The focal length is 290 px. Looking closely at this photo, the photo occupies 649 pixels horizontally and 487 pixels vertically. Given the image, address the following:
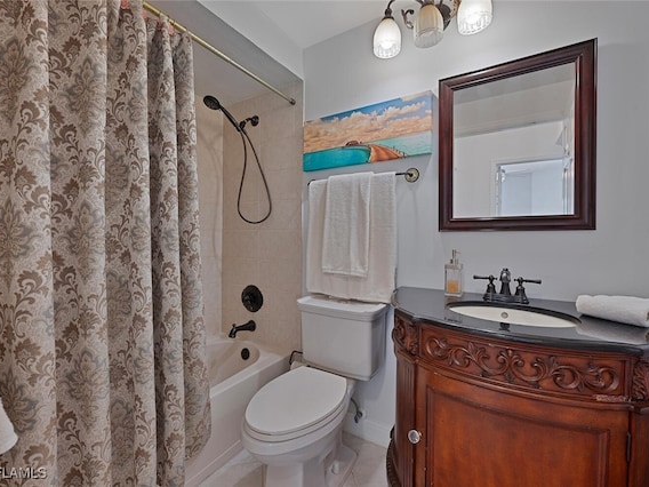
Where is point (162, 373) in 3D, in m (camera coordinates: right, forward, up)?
(-0.52, 0.97, -0.42)

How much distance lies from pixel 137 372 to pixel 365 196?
4.03 feet

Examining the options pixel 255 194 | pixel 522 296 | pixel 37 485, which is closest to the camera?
pixel 37 485

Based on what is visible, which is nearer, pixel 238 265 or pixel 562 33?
pixel 562 33

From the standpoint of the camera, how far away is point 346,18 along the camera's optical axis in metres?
1.67

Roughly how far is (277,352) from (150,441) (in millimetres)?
1115

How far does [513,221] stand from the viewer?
51.3 inches

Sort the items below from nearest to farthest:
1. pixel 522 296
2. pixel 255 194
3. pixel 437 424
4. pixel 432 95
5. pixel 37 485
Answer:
pixel 37 485 < pixel 437 424 < pixel 522 296 < pixel 432 95 < pixel 255 194

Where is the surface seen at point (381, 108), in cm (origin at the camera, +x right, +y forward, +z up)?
(32, 163, 76)

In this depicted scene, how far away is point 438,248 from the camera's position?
1495mm

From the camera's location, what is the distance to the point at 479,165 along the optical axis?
4.62ft

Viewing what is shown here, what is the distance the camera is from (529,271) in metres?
1.27

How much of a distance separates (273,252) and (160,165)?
3.83 ft

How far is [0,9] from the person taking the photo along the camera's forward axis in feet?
2.43

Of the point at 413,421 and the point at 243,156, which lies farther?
the point at 243,156

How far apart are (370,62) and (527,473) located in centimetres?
194

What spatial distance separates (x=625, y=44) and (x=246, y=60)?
5.76 ft

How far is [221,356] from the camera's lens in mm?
2163

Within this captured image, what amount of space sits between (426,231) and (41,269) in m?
1.46

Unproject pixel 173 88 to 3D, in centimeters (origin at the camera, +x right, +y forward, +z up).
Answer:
(-51, 101, 52)

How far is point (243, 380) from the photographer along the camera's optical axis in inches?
63.4

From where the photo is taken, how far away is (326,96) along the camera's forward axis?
185cm

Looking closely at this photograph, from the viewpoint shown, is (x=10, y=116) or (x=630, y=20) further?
(x=630, y=20)
